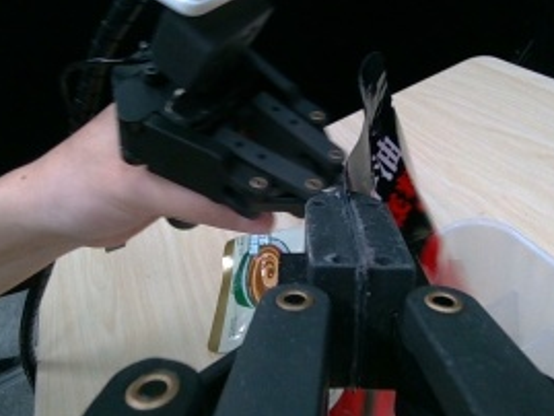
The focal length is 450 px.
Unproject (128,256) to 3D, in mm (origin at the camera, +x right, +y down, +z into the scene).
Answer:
(-150, 49, 463)

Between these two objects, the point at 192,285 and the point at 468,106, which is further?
the point at 468,106

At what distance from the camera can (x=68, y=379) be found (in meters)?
0.372

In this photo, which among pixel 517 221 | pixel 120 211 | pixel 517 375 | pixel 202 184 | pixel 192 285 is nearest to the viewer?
pixel 517 375

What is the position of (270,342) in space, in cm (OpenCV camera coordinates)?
(-0.1, 1.8, 6.1)

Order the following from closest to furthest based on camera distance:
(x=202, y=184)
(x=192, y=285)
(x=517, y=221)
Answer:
(x=202, y=184) < (x=517, y=221) < (x=192, y=285)

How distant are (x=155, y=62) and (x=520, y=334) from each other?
245 mm

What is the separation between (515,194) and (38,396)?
1.409 ft

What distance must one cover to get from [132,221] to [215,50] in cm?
10.1

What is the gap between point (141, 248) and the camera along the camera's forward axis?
0.467 meters

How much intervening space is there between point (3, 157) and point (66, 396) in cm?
80.0

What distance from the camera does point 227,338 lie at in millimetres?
352

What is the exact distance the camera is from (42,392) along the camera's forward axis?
37.0cm

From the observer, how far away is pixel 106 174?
203 mm

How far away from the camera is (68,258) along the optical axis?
1.606ft

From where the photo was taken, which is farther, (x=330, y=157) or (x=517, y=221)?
(x=517, y=221)

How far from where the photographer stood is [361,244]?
0.083m

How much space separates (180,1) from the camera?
0.447ft

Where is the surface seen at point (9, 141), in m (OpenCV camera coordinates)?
(-0.568, -0.143, 0.970)

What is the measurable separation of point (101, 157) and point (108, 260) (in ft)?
0.954

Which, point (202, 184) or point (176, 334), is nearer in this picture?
point (202, 184)

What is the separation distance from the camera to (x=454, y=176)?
41.6 cm
